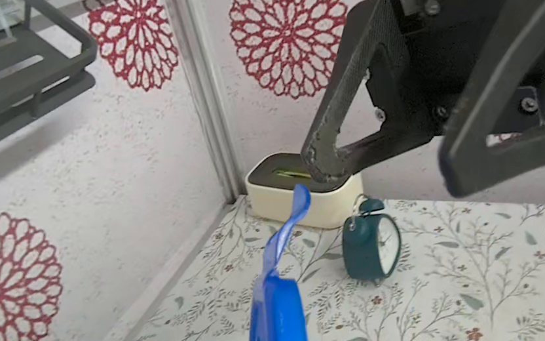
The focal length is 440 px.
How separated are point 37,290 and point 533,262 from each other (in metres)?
0.628

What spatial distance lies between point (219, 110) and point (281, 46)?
162 mm

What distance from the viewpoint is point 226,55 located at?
2.692ft

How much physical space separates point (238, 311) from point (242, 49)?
427 mm

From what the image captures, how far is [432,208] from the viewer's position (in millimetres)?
710

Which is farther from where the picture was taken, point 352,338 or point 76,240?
point 76,240

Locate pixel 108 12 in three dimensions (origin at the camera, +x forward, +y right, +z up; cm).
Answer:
(64.5, -22.3, 19.9)

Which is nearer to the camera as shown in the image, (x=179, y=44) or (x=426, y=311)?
(x=426, y=311)

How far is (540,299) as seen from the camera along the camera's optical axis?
51.0cm

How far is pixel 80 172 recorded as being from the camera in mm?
592

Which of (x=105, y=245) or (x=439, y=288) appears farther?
(x=105, y=245)

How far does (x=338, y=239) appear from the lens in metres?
0.707

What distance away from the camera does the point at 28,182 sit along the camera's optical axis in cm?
53.1

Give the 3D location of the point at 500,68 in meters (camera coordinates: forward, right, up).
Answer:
(0.114, 0.060, 0.024)

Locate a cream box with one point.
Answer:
[335,209]

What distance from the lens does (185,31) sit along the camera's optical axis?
2.540 ft

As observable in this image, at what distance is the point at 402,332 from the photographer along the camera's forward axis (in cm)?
51.8

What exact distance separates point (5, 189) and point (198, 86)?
0.378m
